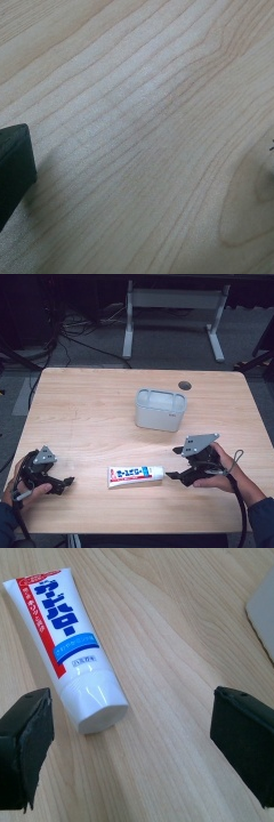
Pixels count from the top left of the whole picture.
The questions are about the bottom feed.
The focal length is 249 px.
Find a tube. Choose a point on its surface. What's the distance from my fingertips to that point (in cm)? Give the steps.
Where the fingertips would meet: pixel (130, 699), depth ≈ 11.2 cm
Tube: pixel (66, 645), depth ≈ 15.9 cm
Forward = object depth − fingertip depth = 15.9 − 11.2 = 4.7 cm
Right of the fingertips ≈ -3.7 cm
Down from the fingertips ≈ -3.2 cm
Total distance = √(forward² + right² + down²) = √(4.7² + (-3.7)² + (-3.2)²) = 6.8 cm
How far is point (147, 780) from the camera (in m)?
0.161
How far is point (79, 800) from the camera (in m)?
0.152
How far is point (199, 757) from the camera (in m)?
0.170
